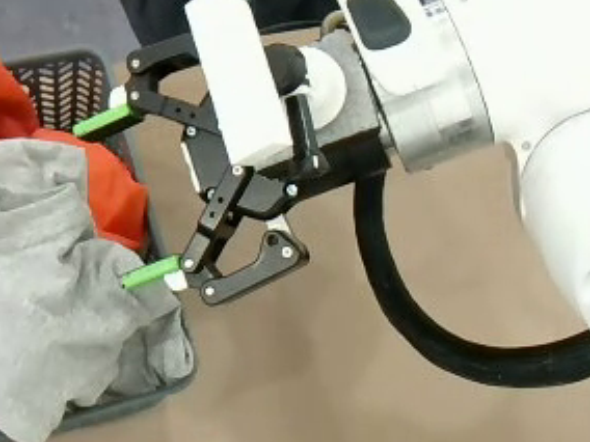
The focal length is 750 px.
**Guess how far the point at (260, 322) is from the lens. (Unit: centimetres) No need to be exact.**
69 centimetres

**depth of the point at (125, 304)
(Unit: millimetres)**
465 millimetres

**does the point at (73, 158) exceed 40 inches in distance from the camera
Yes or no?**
No

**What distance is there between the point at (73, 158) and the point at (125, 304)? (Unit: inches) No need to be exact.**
5 inches

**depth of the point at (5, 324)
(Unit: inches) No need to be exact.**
17 inches

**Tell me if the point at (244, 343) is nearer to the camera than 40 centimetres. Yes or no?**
No

